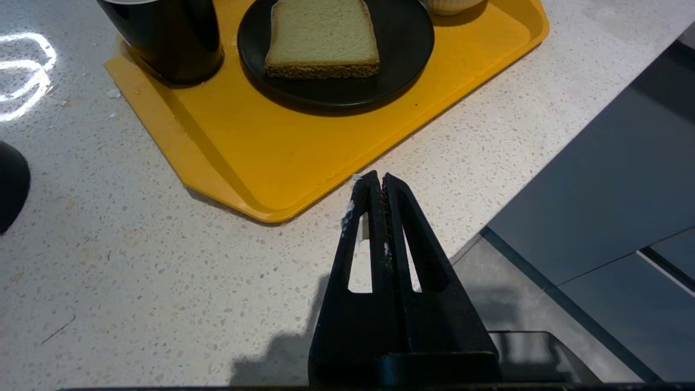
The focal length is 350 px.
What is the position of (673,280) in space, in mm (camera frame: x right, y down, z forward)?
(662, 159, 707)

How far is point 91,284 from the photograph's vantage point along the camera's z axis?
282 mm

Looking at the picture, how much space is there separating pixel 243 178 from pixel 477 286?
0.965 meters

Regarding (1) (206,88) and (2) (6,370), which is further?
(1) (206,88)

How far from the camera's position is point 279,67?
1.136 feet

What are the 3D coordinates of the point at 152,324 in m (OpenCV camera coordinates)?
(-0.151, 0.094, 0.268)

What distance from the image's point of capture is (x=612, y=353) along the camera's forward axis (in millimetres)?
1008

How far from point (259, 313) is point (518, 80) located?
1.154 ft

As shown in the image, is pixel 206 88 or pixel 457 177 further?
pixel 206 88

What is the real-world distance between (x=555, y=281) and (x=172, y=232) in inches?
41.38

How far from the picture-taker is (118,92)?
0.375m

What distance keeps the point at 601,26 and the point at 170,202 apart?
0.522 metres

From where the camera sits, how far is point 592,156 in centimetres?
67.1

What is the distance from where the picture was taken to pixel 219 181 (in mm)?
295

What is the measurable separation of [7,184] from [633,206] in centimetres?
92.6

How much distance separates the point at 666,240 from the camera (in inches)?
26.18

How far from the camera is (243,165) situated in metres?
0.328

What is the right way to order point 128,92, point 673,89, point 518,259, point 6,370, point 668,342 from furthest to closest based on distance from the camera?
point 518,259
point 668,342
point 673,89
point 128,92
point 6,370

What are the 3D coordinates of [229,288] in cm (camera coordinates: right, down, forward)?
(-9.6, 6.9, 28.0)

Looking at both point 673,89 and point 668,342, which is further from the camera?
point 668,342

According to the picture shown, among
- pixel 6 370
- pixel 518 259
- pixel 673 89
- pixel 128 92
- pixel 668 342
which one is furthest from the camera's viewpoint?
pixel 518 259

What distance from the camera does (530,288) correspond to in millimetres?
1098

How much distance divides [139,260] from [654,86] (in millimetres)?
710
